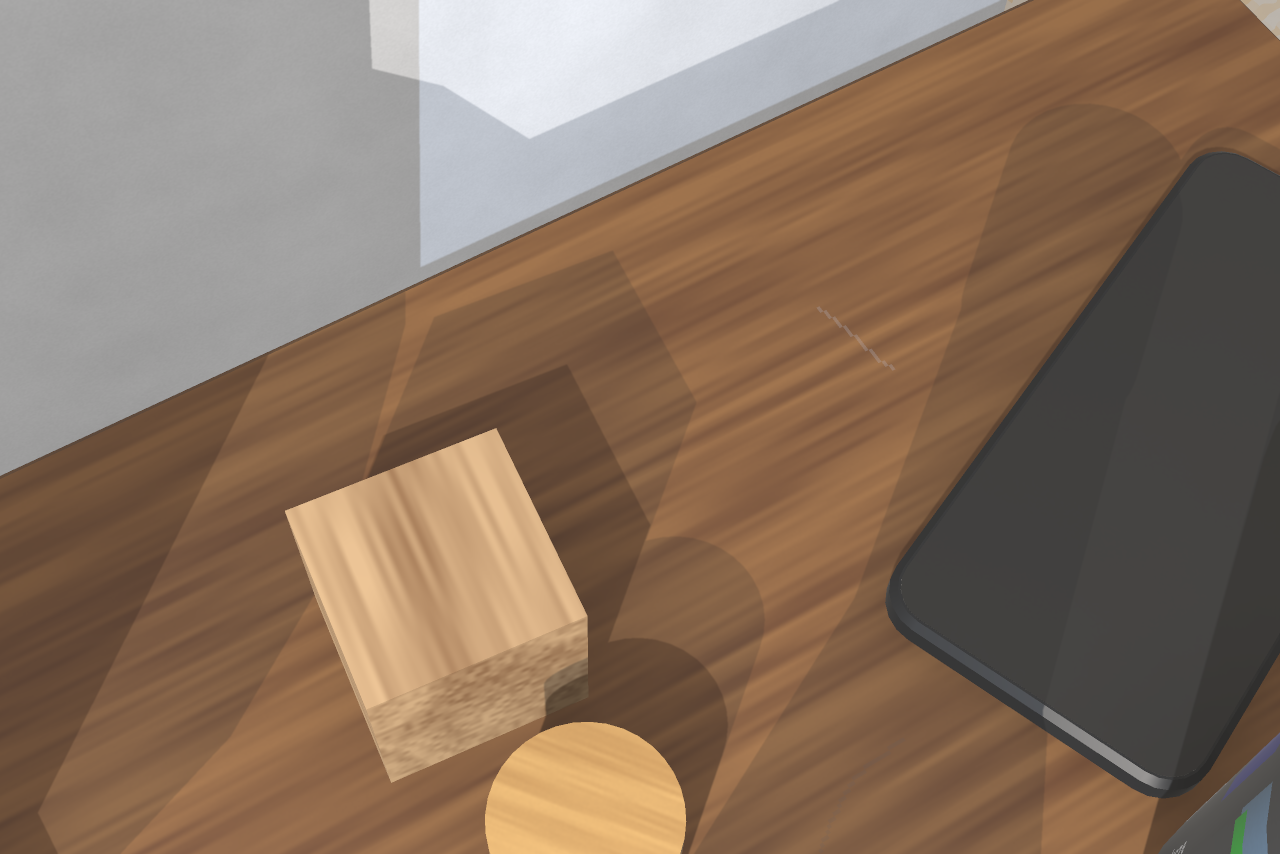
Question: farther from camera: the phone at 1130,503 than the cube at 444,602? Yes or no?
Answer: yes

Question: The spot at pixel 1263,790 closer than the spot at pixel 487,566? Yes or no?
Answer: yes

Question: Quick one: depth of the spot at pixel 1101,787 (centimetres)?
Answer: around 32.6 centimetres

